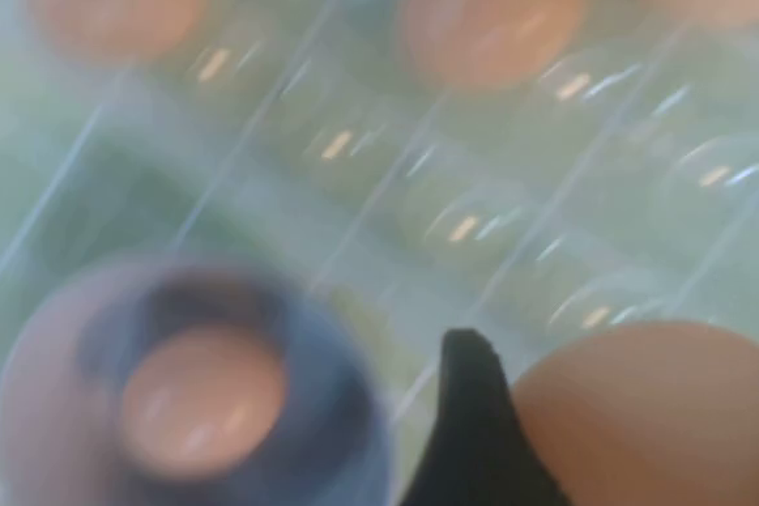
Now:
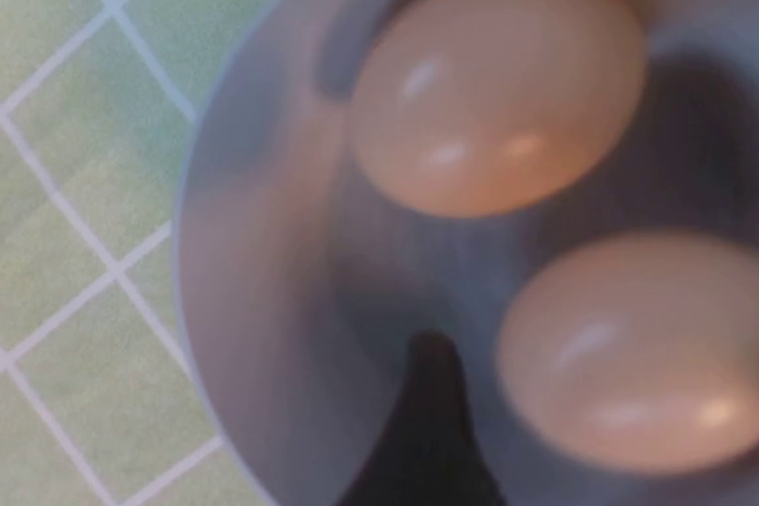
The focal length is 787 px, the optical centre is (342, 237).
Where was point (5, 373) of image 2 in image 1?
out of view
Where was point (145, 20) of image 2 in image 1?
out of view
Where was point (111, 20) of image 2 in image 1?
out of view
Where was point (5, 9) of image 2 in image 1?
out of view
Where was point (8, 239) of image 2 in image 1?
out of view
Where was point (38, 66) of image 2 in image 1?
out of view
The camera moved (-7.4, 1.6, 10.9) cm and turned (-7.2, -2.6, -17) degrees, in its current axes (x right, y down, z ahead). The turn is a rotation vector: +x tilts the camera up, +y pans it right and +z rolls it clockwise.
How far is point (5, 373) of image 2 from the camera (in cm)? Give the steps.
Same point in image 1: out of view, so can't triangulate
Depth ≈ 21.1 cm
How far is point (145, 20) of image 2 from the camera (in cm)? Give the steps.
Same point in image 1: out of view, so can't triangulate
Depth ≈ 18.8 cm
